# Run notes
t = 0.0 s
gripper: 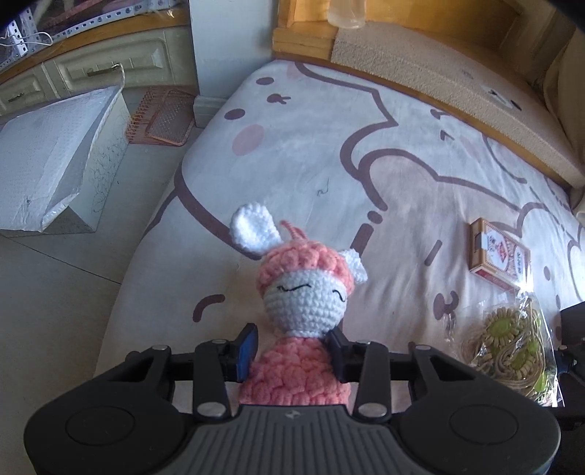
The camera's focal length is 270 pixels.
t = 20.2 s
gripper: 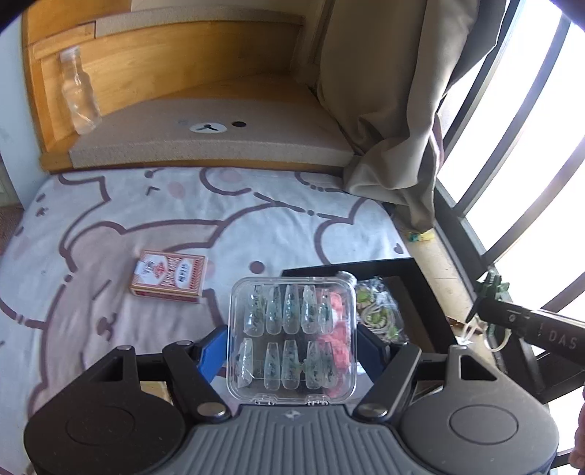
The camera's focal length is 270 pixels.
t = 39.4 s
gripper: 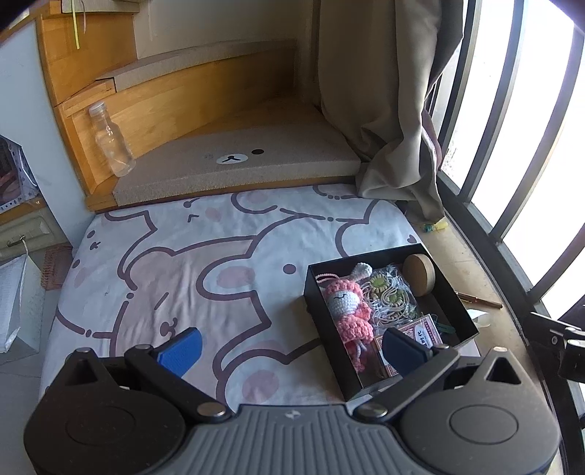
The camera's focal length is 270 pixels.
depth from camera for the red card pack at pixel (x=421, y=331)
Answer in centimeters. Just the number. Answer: 32
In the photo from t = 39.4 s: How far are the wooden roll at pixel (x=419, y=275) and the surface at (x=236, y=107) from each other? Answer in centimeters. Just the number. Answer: 74
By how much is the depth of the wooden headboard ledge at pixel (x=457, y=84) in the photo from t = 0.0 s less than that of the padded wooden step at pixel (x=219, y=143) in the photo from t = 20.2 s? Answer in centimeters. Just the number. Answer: 16
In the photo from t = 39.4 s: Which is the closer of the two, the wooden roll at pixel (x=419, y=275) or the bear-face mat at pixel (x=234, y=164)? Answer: wooden roll
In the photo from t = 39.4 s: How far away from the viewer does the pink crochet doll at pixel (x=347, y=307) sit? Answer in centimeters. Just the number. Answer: 35
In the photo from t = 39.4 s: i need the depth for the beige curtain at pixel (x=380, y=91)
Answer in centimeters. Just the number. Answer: 48
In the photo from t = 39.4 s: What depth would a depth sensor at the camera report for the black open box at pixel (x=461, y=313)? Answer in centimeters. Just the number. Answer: 33
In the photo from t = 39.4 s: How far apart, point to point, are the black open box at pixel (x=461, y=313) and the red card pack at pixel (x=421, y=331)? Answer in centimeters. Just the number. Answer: 8
